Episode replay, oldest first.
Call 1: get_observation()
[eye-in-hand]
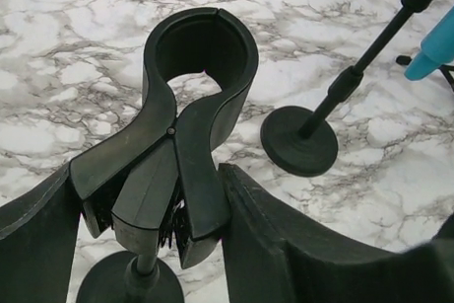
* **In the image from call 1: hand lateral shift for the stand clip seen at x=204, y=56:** 0.022 metres to the right
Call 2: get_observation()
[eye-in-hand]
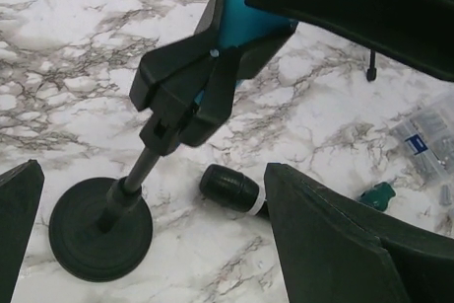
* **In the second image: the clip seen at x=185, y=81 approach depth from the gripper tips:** 0.026 metres
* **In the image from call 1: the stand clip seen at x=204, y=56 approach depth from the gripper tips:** 0.061 metres
